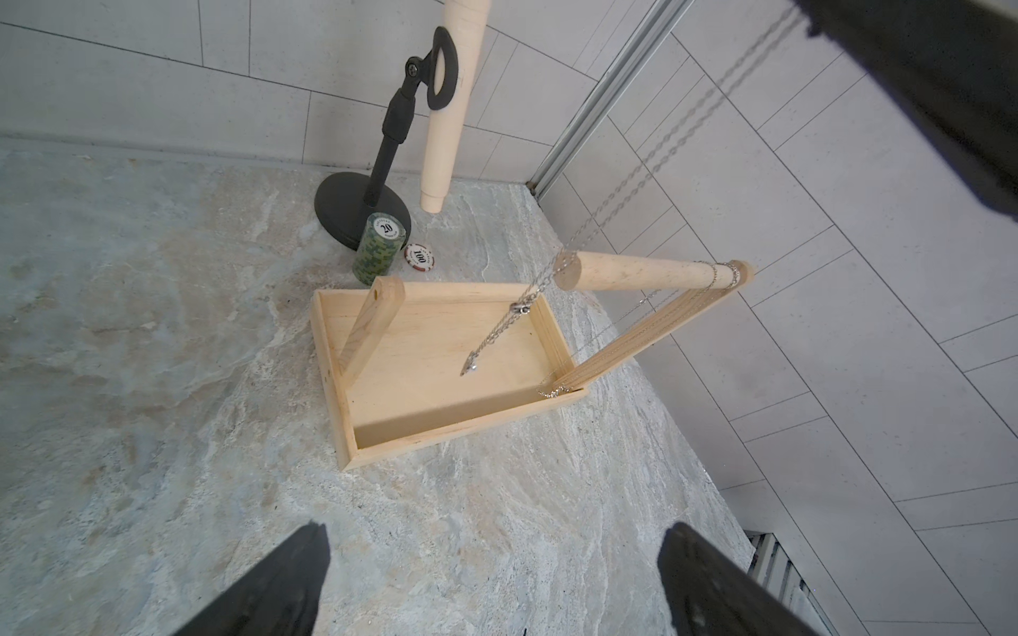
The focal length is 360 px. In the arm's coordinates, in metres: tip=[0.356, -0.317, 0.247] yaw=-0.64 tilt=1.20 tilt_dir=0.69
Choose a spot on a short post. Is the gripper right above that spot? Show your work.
Short post: pixel (371, 330)
Where the gripper would land: (324, 594)
Offset right in the image ≈ -0.026 m, after correcting for the viewing angle (in raw pixels, the point is right of the landing spot)
Offset up in the image ≈ 0.135 m
Image right, in the arm's axes = (cos(yaw), sin(yaw)) = (cos(-0.64), sin(-0.64)) = (0.802, -0.597)
Image up, in the arm's axes = (-sin(yaw), cos(yaw)) = (0.597, 0.802)
Move = offset right · image right + offset up · image up = -0.026 · (0.802, -0.597) + 0.135 · (0.597, 0.802) = (0.060, 0.124) m
Goal = tip + move = (0.356, -0.317) + (0.060, 0.124) = (0.416, -0.193) m
Distance to move = √(0.060² + 0.124²) = 0.138 m
Lined up (within 0.02 m)? 0.138 ≥ 0.02, so no
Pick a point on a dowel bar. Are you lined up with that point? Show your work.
Dowel bar: pixel (644, 272)
Where the gripper would land: (324, 594)
Offset right in the image ≈ 0.089 m
Offset up in the image ≈ 0.128 m
Image right, in the arm's axes = (cos(yaw), sin(yaw)) = (cos(-0.64), sin(-0.64)) = (0.802, -0.597)
Image up, in the arm's axes = (-sin(yaw), cos(yaw)) = (0.597, 0.802)
Move = offset right · image right + offset up · image up = 0.089 · (0.802, -0.597) + 0.128 · (0.597, 0.802) = (0.148, 0.050) m
Goal = tip + move = (0.356, -0.317) + (0.148, 0.050) = (0.504, -0.267) m
Distance to move = √(0.148² + 0.050²) = 0.156 m
Lined up (within 0.02 m)? 0.156 ≥ 0.02, so no
